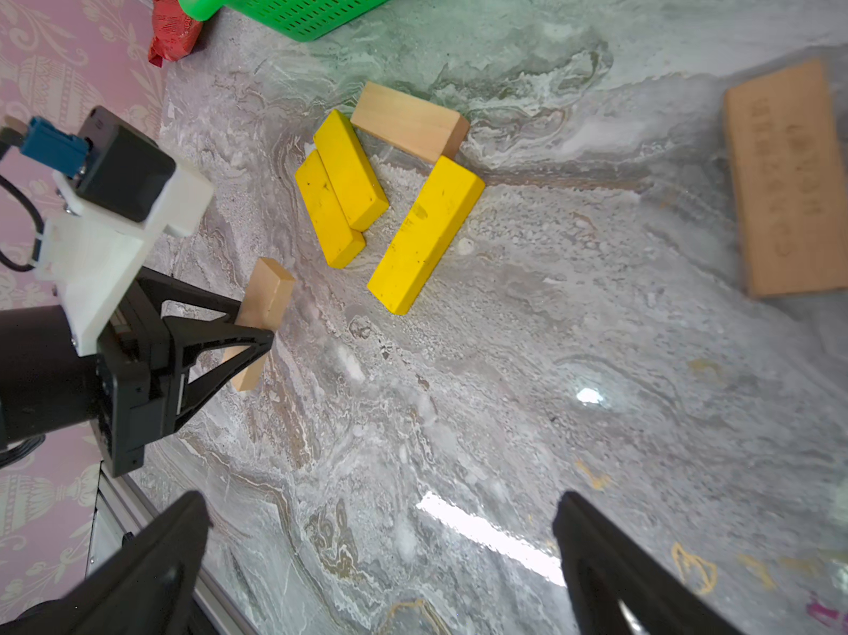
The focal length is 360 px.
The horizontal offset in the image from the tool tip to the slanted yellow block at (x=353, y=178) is 19 millimeters left.
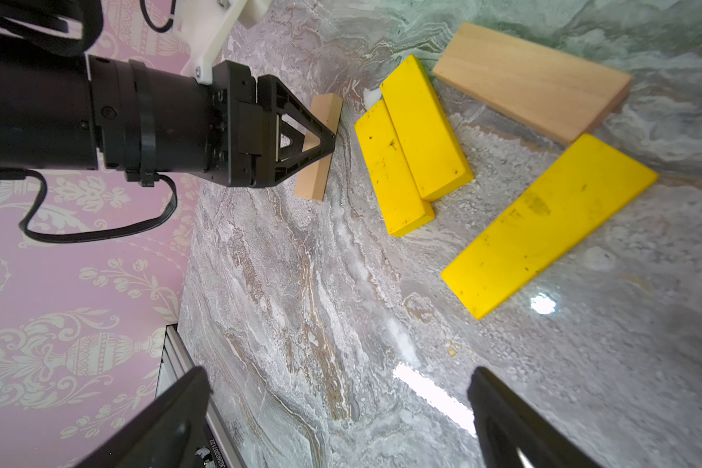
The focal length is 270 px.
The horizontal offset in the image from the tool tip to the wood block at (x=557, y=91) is 102 millimeters right.
